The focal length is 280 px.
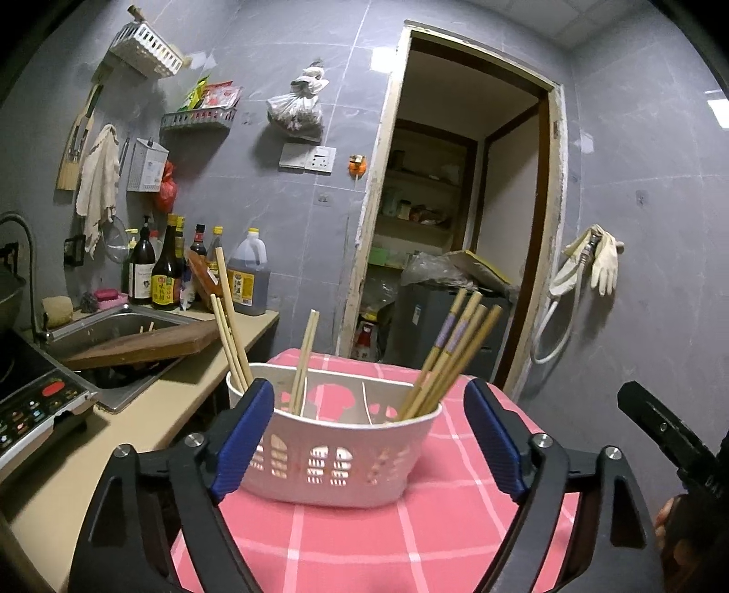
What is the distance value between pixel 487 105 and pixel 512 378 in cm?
176.1

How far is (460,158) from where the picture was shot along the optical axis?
200.9 cm

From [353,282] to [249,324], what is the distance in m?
0.348

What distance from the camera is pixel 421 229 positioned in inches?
84.89

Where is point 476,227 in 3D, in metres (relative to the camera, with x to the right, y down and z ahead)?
(0.834, -0.608, 1.941)

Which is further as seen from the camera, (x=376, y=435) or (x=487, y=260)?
(x=487, y=260)

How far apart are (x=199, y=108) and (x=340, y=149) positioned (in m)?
0.510

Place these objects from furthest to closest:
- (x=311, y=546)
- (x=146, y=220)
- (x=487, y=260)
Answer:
(x=487, y=260)
(x=146, y=220)
(x=311, y=546)

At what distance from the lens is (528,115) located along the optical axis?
119.6 centimetres

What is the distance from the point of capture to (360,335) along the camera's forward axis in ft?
6.291

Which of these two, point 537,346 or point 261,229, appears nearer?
point 261,229

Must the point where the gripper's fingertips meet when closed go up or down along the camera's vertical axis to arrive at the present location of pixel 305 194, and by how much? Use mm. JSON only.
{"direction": "up", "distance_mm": 387}

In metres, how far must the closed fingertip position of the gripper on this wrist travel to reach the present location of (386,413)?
0.166

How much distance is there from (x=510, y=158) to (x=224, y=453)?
6.605 ft

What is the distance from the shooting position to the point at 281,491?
0.717 feet

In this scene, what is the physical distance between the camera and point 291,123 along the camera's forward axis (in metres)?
0.678

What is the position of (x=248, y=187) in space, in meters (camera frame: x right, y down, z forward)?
(-0.377, -0.388, 0.784)

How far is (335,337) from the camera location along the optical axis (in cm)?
91.7

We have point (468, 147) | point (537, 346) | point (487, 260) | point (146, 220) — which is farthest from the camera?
point (468, 147)

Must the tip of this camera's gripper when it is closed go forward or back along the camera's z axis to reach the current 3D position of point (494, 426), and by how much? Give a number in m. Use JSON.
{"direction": "back", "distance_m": 0.049}

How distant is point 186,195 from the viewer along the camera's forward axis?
2.512 feet

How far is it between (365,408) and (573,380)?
0.950 meters

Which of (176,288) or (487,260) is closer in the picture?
(176,288)

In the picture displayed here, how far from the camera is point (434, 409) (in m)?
0.240

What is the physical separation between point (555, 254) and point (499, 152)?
119.2cm

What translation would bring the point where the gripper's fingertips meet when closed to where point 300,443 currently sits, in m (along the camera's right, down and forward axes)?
(-0.051, 0.072, 0.068)

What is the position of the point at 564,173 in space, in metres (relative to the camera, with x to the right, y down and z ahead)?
(0.807, -0.547, 0.825)
